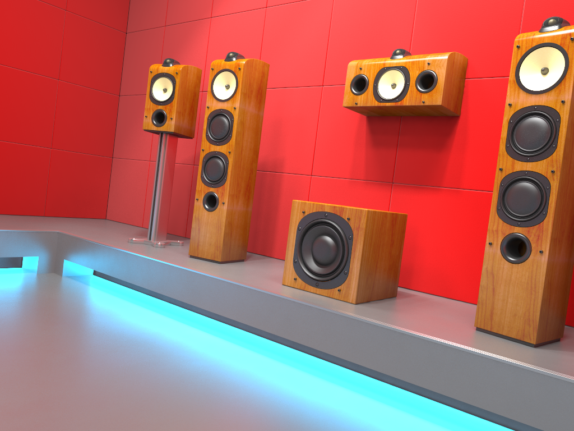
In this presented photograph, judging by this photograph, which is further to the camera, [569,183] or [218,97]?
[218,97]

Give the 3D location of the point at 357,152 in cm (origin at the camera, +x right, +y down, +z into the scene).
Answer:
(37, -33, 260)

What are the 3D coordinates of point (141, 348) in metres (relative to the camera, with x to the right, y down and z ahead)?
(-0.54, 0.49, 1.83)

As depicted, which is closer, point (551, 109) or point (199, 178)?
point (551, 109)

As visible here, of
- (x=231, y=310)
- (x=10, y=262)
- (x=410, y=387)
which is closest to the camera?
(x=410, y=387)

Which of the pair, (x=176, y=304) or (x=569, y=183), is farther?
(x=176, y=304)

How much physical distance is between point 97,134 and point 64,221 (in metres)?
0.79

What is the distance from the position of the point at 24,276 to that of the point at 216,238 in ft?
3.80

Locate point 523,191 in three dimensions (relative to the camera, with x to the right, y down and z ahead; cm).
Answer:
(76, -8, 159)

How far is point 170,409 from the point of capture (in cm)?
137

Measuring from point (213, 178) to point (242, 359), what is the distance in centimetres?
97

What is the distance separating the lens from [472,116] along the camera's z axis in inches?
88.1

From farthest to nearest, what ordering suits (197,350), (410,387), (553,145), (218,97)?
(218,97)
(197,350)
(410,387)
(553,145)

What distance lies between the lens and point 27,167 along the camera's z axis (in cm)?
352

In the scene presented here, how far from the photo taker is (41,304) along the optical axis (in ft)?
7.36

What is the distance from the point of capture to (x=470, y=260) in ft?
7.26

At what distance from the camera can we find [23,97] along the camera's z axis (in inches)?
135

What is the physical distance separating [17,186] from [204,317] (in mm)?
1983

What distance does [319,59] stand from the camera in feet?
9.12

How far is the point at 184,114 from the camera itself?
2816 mm

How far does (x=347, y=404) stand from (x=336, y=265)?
54 centimetres

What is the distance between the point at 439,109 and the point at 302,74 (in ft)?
3.13

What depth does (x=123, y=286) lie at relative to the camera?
281cm
